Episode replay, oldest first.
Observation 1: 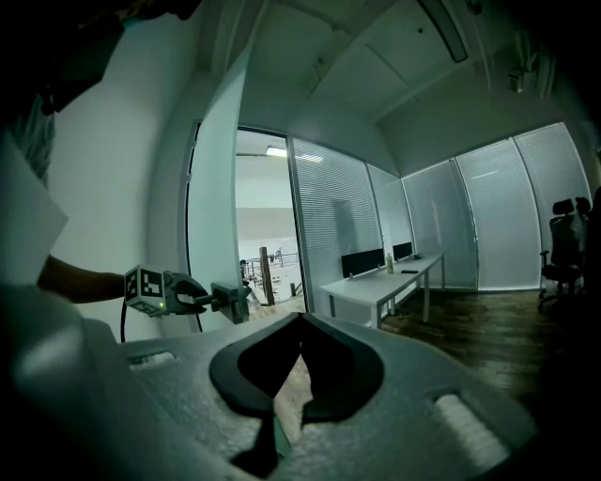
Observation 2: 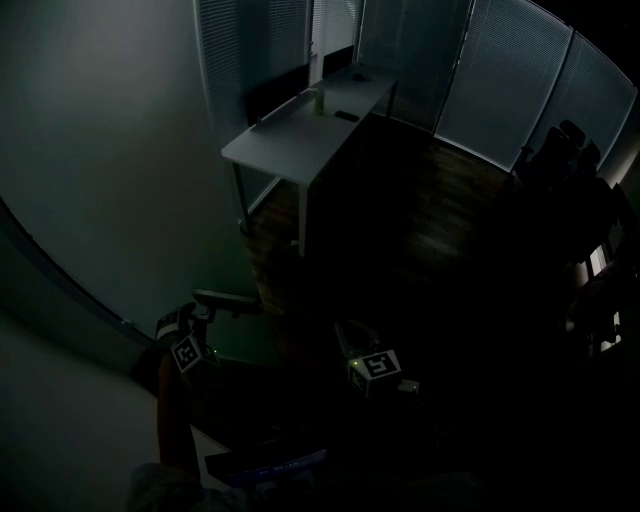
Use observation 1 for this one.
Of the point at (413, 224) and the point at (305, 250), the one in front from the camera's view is the point at (305, 250).
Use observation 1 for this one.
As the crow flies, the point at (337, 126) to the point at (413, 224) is 7.3 ft.
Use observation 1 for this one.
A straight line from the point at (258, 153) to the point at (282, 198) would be 3.9 ft long.
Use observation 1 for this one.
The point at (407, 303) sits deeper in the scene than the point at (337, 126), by 0.8 ft.
